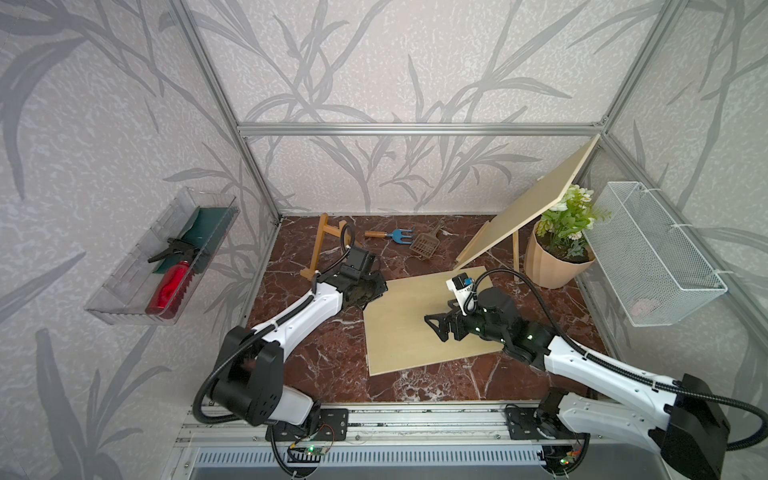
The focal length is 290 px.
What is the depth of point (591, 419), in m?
0.558
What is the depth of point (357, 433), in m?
0.742
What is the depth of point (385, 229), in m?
1.183
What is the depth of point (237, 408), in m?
0.430
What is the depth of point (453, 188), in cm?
118.5
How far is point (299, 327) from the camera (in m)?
0.496
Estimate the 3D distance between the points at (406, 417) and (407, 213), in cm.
75.6
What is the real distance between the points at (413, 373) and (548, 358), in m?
0.413
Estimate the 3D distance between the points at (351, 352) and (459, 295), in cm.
39.6
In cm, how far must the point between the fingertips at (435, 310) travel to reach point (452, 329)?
9.6
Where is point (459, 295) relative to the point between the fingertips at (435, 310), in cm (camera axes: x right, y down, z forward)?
4.7, -5.4, -8.0
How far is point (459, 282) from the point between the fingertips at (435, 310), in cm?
13.7
